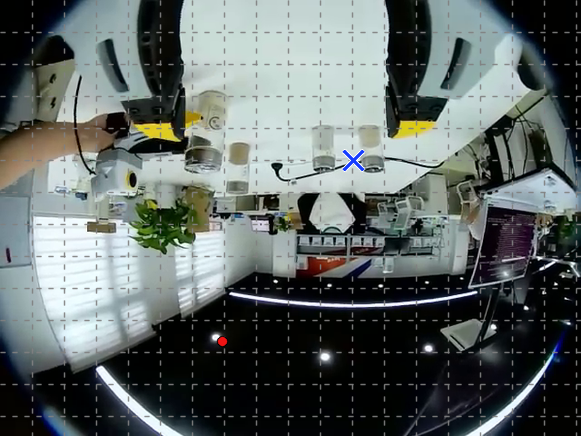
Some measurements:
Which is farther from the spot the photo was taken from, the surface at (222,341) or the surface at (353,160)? the surface at (222,341)
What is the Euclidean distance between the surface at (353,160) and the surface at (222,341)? 3.22 metres
